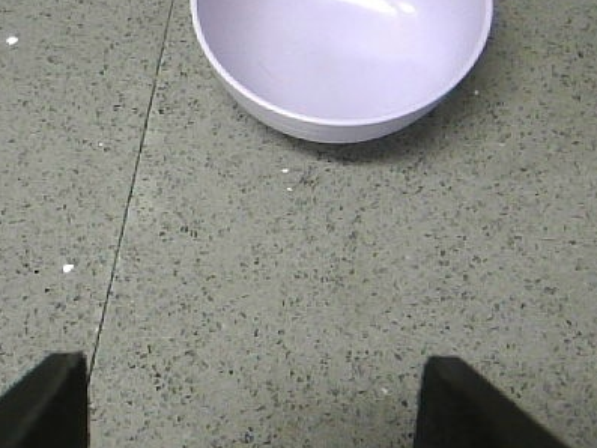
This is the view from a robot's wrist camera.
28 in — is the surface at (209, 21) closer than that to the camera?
yes
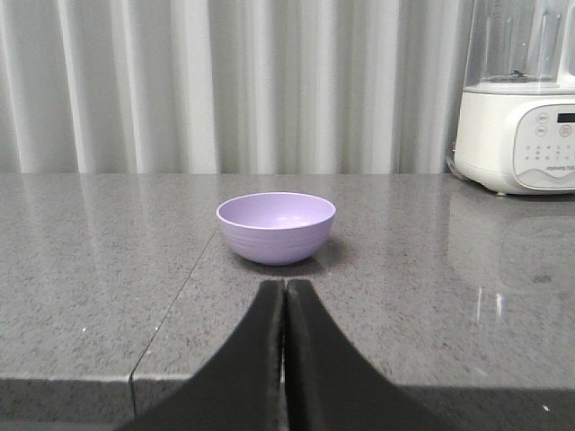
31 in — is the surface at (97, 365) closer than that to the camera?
yes
